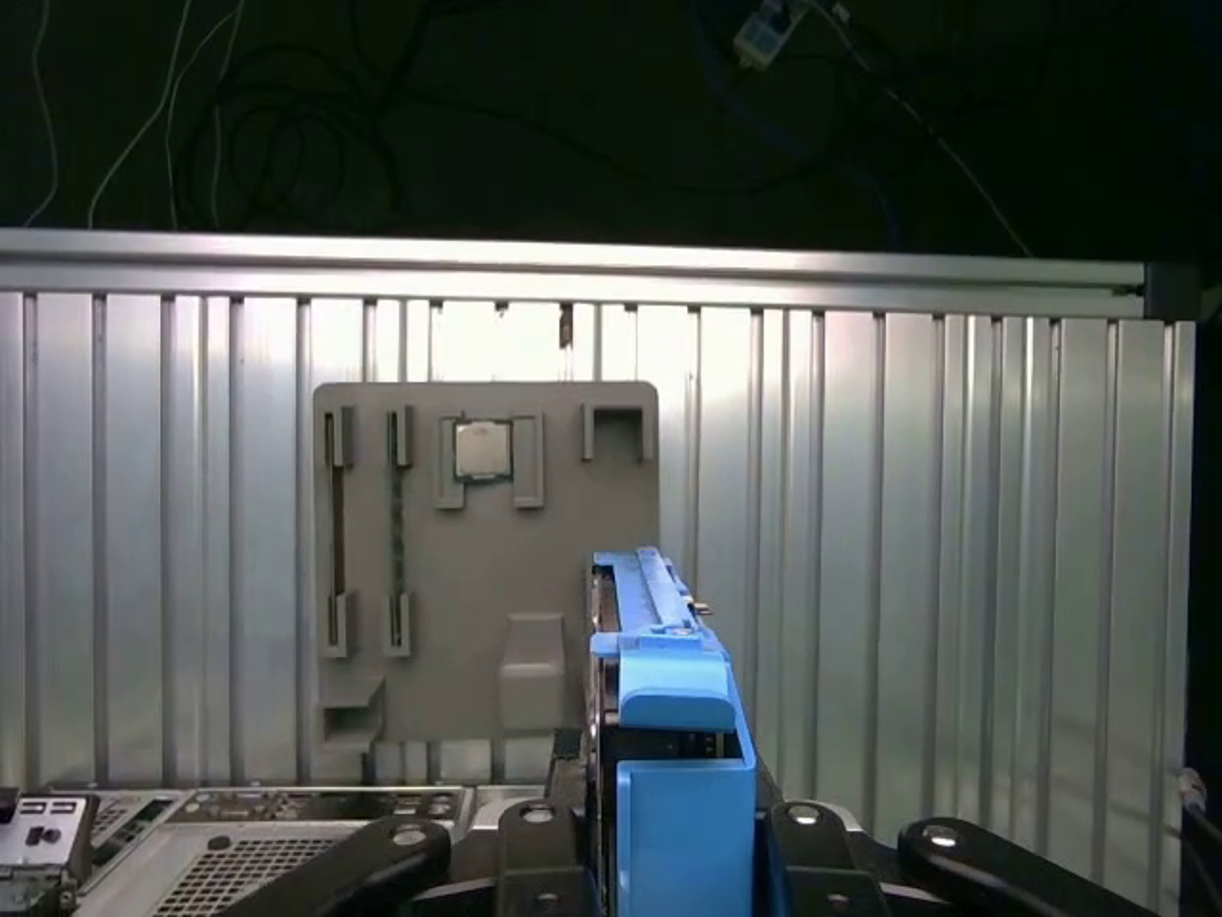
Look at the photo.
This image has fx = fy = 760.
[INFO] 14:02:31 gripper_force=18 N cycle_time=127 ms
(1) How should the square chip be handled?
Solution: Hold it by its edges and avoid touching the contacts underneath.
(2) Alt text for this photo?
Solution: Gripper holding a blue-framed computer part
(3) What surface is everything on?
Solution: A ridged, silvery metal tabletop
(4) The small chip at (482,447) or the disk at (657,747): which one is farther away from the camera? Answer in a sentence.
Solution: Out of the small chip at (482,447) and the disk at (657,747), the one further from the camera is the small chip.
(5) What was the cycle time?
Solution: The cycle time was 127 ms.
(6) Planning a pinch grasp on the small chip at (482,447): how wide is it (metres)? A rough figure will do. Answer in a sentence.
Solution: A grasp on the small chip at (482,447) requires a jaw opening of about 0.03m.
